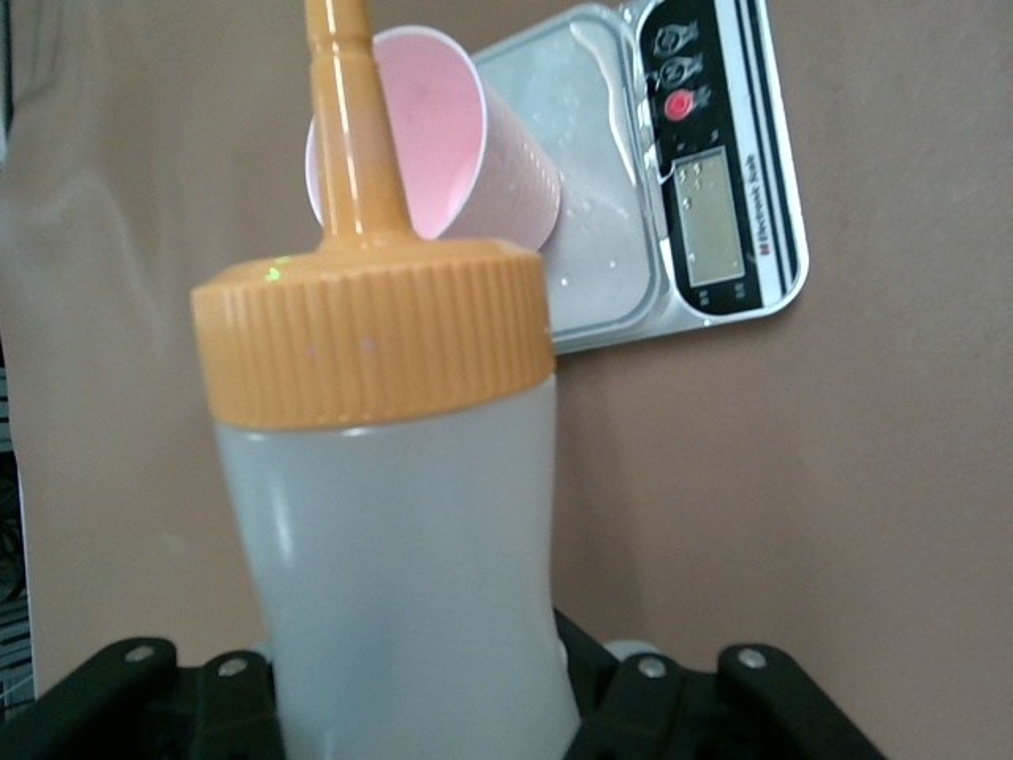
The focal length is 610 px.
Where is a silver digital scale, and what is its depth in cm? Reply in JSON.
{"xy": [649, 98], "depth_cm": 26.2}
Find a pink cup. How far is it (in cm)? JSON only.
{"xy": [480, 178], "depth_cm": 18.8}
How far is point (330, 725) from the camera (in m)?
0.090
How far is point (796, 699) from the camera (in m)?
0.092
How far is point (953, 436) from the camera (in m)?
0.229
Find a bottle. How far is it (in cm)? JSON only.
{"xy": [377, 363], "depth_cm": 7.1}
